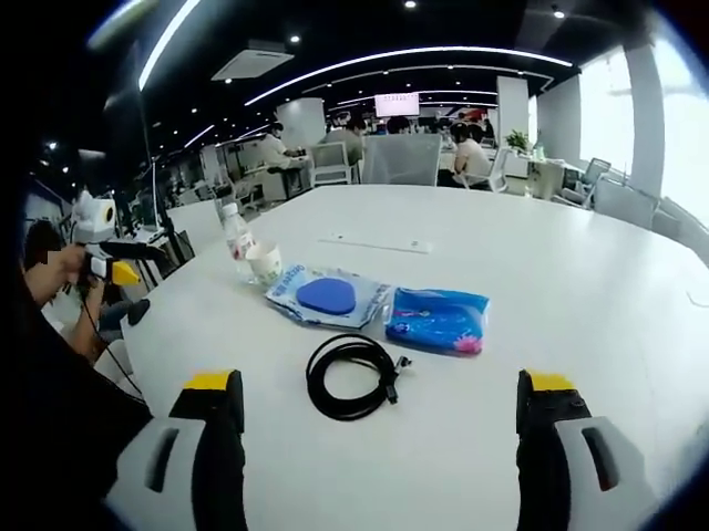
Q1. How far is the spot at (245,447) from me, looking through this camera (cm)? Digits only.
A1. 18.9

Q2. In this image, is the spot at (330,291) over 60 centimetres away from the camera? True or false?
A2. False

Q3. Where along the depth axis is the spot at (352,186), counting from the camera (cm)? Digits only.
A3. 116.9

